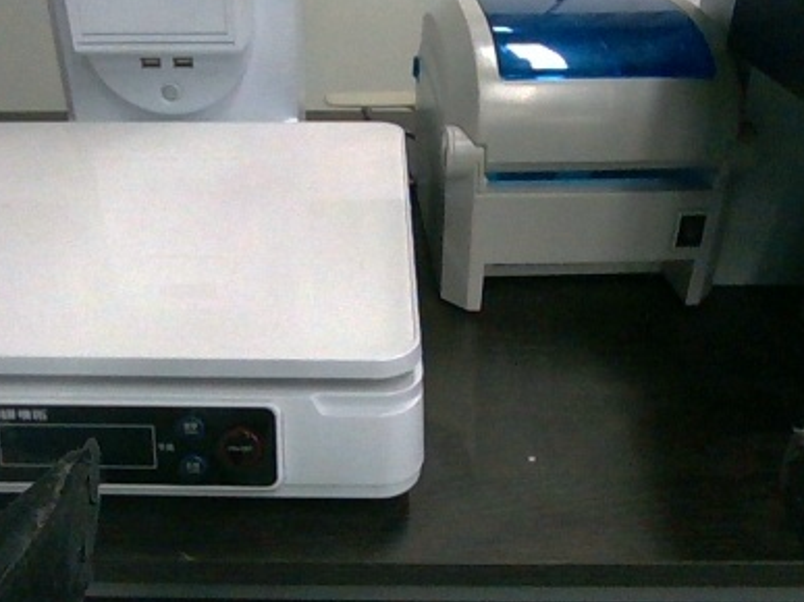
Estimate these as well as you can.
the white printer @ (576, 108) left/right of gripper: right
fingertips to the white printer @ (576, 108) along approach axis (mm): 383
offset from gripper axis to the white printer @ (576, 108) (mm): right: 109, down: 81
